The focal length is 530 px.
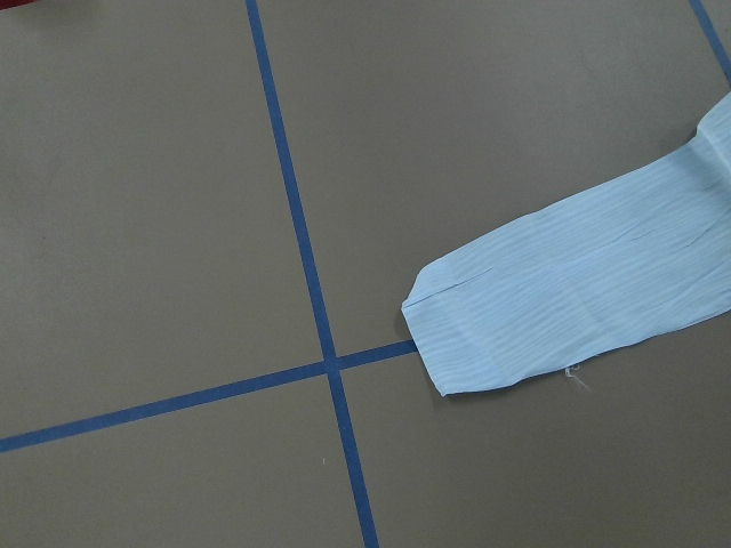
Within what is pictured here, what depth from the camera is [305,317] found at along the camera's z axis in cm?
41.9

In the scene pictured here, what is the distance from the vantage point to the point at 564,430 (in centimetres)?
39.6

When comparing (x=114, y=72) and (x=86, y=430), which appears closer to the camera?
(x=86, y=430)

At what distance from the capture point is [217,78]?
0.471m

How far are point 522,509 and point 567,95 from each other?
0.343 meters

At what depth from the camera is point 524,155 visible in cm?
45.0

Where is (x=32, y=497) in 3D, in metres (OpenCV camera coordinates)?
(-0.245, 0.162, 0.388)

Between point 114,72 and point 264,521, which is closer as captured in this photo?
point 264,521

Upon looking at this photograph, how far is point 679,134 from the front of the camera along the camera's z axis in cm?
45.4

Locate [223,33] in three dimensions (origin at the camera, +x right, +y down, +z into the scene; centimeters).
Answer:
(-13.0, -22.2, 48.2)

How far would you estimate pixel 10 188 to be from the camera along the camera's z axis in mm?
447

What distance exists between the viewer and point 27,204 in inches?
17.46

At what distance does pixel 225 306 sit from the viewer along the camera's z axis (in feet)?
1.382

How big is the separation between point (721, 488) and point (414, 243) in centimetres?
28.9

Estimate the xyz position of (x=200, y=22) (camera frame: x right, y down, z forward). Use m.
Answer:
(-0.152, -0.234, 0.486)

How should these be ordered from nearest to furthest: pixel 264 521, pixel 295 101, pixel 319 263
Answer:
pixel 264 521
pixel 319 263
pixel 295 101

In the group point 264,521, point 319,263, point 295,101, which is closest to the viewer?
point 264,521

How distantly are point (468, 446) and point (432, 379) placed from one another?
5.6cm

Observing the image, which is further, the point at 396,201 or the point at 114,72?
the point at 114,72

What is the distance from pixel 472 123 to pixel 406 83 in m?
0.069

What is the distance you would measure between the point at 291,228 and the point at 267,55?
0.546 feet

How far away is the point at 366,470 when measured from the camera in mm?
391

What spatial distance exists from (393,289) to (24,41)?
40.7 centimetres
